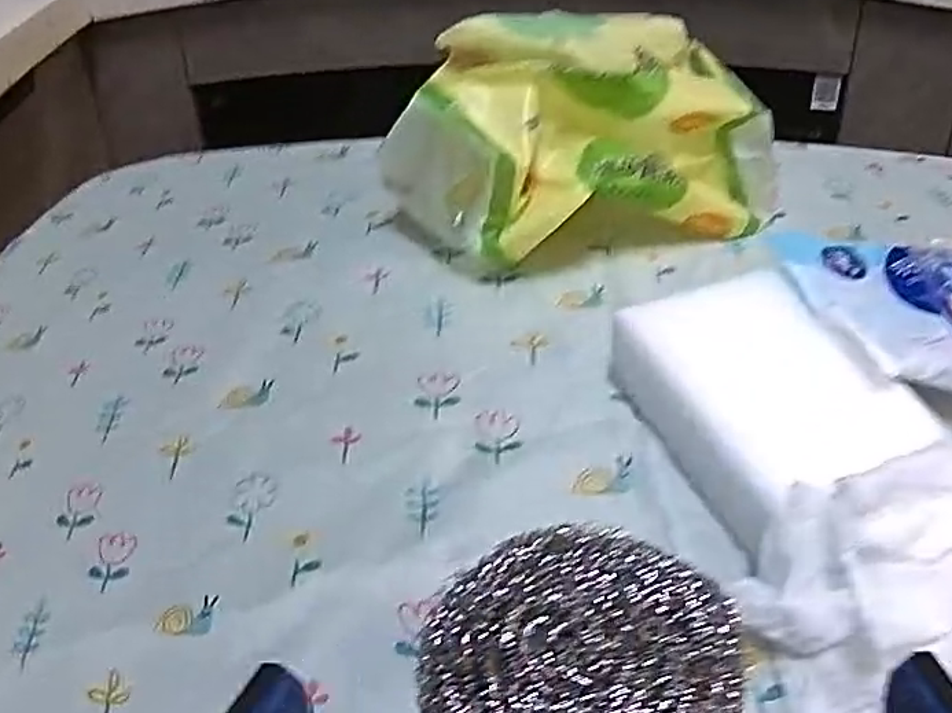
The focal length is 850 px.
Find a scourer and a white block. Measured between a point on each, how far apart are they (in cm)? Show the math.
Scourer: pixel (583, 675), depth: about 18.0 cm
White block: pixel (768, 393), depth: about 24.9 cm
Offset across the image: about 8.4 cm
Depth offset = 24.9 - 18.0 = 6.9 cm
Total distance = sqrt(offset across the image^2 + depth offset^2) = sqrt(8.4^2 + 6.9^2) = 10.9 cm
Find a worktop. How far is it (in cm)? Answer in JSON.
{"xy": [109, 503], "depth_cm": 25.5}
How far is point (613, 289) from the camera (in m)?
0.341
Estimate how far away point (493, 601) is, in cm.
19.4
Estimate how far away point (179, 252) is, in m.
0.367
